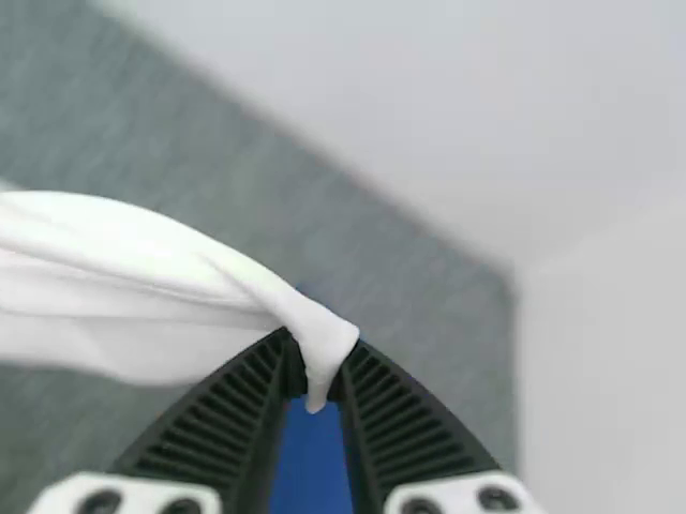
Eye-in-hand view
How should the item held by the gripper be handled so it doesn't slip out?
Keep the fingers closed and move slowly
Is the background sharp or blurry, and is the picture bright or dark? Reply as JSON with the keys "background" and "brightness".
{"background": "blurry", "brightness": "bright"}
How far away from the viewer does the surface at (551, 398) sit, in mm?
556
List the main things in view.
White cloth, black ribbed gripper fingers, grey surface, pale walls, something blue
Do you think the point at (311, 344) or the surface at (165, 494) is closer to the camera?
surface at (165, 494)
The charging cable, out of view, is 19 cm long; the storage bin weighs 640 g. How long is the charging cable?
19 cm
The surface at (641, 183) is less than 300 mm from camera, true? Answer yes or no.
no
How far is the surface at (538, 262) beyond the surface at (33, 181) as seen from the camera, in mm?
298
